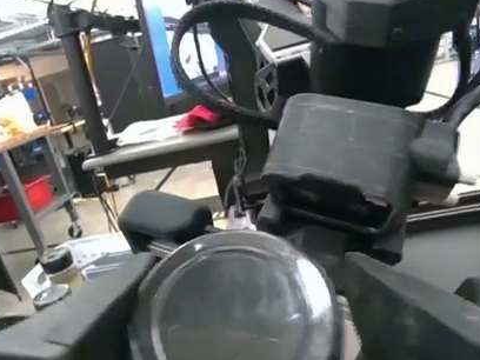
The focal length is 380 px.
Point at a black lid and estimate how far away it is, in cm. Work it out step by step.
Location: (57, 260)
Opposite edges: (41, 265), (71, 255)
Apparent size = sqrt((71 - 41)**2 + (265 - 255)**2) = 32 px
Real size ~ 4.3 cm
Distance from the camera = focal length * real size / apparent size = 380 * 4.3 / 32 = 51.1 cm
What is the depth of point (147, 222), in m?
0.17
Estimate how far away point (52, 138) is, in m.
3.35
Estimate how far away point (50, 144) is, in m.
3.26
